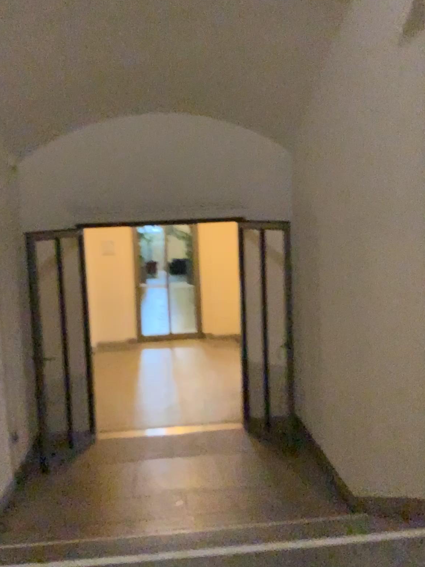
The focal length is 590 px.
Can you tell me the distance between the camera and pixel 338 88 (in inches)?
169

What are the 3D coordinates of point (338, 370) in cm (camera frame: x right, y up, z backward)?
(102, -70, -481)

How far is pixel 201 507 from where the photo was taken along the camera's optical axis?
15.5ft

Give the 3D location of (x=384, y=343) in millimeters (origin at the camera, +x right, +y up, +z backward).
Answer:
(1076, -371, -3694)

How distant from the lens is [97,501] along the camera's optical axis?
15.9 feet

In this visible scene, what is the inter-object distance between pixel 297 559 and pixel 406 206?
1.88 m

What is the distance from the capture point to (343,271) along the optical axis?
4471 millimetres

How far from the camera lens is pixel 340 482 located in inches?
187

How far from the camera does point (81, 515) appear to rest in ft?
15.1

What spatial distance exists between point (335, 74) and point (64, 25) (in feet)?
6.80

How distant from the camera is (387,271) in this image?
3584mm

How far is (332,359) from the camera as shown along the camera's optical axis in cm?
497

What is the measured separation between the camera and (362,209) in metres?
3.96

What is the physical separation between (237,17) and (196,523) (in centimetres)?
381

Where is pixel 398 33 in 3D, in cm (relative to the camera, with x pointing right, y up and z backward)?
(101, 135, -314)
